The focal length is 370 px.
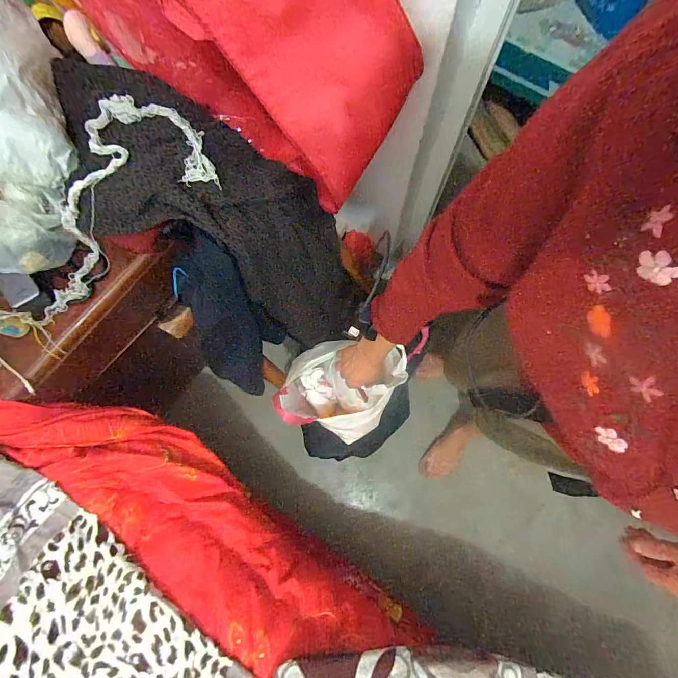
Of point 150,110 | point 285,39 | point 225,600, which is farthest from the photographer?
point 225,600

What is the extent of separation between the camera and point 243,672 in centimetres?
61.8

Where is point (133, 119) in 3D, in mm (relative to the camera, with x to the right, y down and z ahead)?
(-322, -344, 580)

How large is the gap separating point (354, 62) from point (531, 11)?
89.3 cm

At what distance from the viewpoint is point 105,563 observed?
0.65 meters

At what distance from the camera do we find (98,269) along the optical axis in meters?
0.69

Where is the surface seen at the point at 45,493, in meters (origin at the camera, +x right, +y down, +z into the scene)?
(-0.547, 0.287, 0.688)

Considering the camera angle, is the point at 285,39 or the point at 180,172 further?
the point at 180,172

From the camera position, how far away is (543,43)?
40.66 inches

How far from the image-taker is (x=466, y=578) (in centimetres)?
100.2

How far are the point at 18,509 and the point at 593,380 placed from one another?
0.91 meters

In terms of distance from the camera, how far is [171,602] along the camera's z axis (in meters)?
0.64

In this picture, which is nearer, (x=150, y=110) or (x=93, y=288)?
(x=150, y=110)

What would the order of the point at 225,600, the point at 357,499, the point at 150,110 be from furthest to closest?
1. the point at 357,499
2. the point at 225,600
3. the point at 150,110

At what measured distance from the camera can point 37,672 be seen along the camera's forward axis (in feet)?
1.98

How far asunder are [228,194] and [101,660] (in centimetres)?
79.1

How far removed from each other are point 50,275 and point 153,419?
0.36 meters

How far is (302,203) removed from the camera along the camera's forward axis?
68.0cm

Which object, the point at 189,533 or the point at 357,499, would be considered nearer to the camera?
the point at 189,533

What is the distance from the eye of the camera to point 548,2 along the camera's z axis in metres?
1.03

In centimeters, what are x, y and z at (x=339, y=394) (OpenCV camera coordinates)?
(0.2, 13.4, 89.5)

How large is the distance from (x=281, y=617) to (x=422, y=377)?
0.79m

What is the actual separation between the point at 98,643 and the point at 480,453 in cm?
106.2
